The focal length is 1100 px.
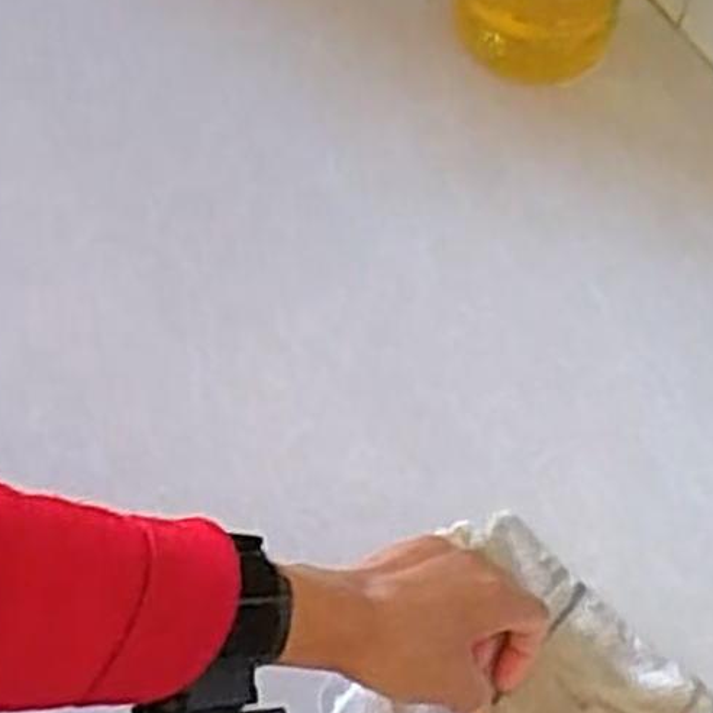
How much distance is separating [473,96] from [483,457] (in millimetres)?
239

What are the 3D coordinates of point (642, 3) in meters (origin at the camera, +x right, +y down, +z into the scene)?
(0.190, -0.235, 0.696)

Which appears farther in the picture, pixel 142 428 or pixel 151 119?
pixel 151 119

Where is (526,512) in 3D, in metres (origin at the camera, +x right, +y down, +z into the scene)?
(0.094, 0.084, 0.617)

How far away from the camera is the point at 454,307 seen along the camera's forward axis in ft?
2.158

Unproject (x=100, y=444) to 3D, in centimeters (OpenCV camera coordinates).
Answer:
(-13.7, 4.4, 65.3)

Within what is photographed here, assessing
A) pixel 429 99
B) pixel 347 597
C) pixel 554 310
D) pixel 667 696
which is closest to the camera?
pixel 347 597

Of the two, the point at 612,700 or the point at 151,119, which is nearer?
the point at 612,700

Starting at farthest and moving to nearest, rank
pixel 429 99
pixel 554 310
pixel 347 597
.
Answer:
pixel 429 99, pixel 554 310, pixel 347 597

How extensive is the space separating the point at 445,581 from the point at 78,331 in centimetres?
27.7

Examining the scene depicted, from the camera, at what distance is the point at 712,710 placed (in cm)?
57.6

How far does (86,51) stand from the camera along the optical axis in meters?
0.744

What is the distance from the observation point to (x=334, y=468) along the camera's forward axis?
0.635 meters

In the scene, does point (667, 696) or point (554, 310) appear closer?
point (667, 696)

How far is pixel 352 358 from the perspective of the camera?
65.5 centimetres

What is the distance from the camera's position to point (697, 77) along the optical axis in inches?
26.90

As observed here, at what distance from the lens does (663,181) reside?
25.97 inches

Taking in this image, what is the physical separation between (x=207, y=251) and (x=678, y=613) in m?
0.343

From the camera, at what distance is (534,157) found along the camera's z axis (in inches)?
26.86

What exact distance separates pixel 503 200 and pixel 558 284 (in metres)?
0.065

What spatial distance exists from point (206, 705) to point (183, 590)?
2.36 inches

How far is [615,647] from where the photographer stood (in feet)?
1.944

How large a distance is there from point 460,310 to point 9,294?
0.266m
